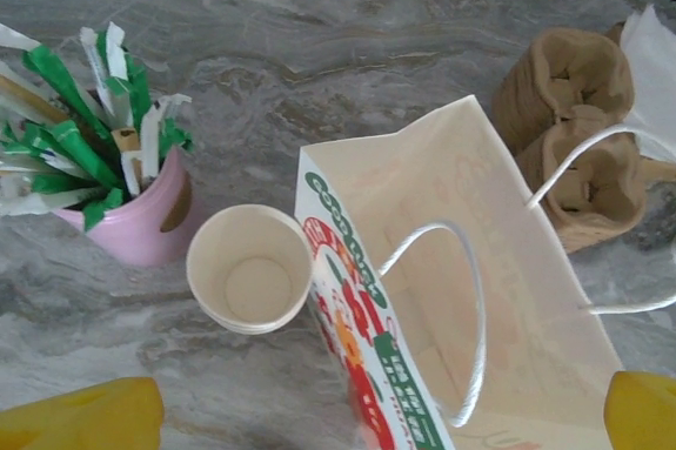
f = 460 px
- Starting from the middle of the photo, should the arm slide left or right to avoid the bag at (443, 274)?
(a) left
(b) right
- (a)
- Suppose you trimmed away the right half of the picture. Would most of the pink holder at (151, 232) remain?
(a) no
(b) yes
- (b)
